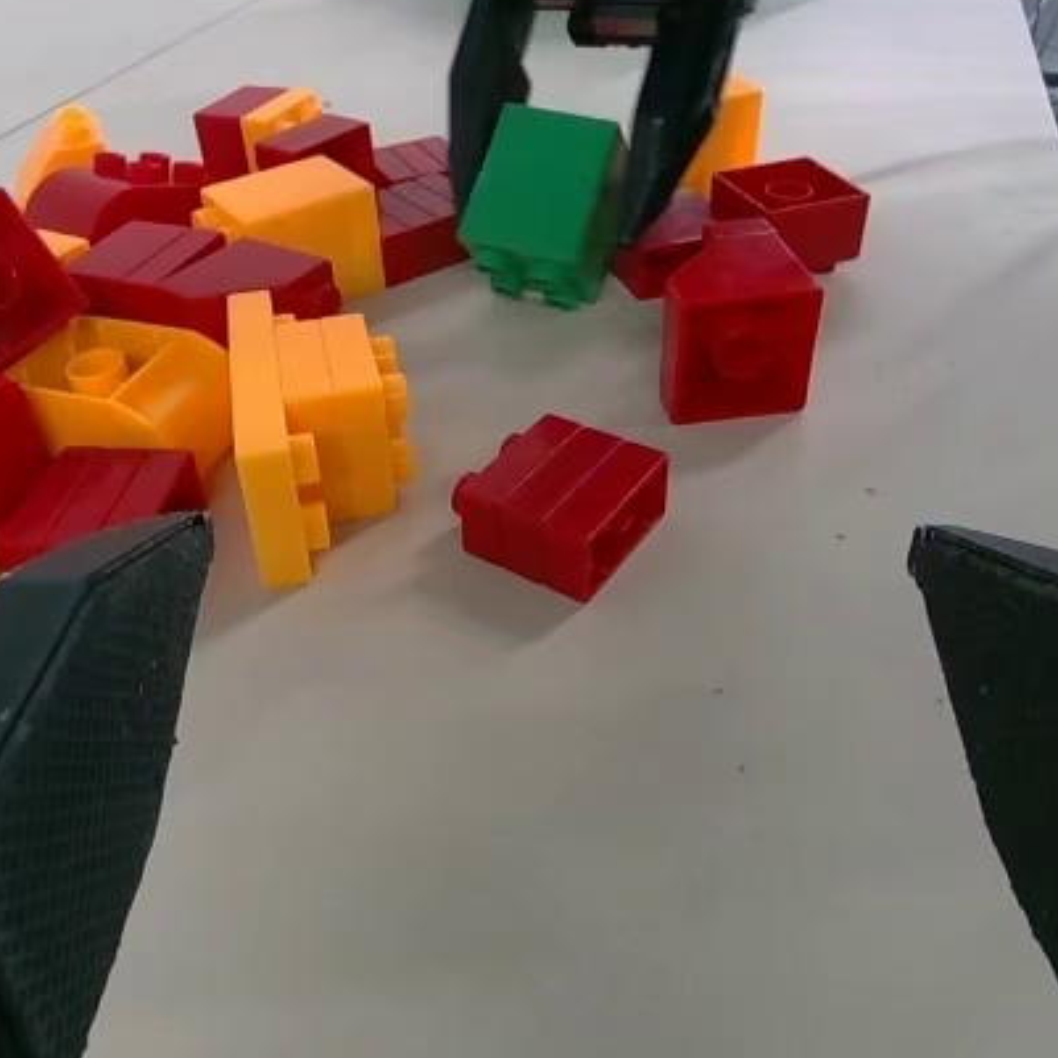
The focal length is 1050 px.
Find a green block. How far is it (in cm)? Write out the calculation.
Location: (547, 196)
Edge pixels: (525, 291), (561, 112)
Apparent size = sqrt((561 - 525)^2 + (291 - 112)^2) = 183 px
Actual size ≈ 4.6 cm
Distance from the camera = focal length * actual size / apparent size = 1050 * 4.6 / 183 = 26.4 cm
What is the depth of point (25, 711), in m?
0.064
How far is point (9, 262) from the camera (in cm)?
22.0
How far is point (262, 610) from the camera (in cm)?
19.9
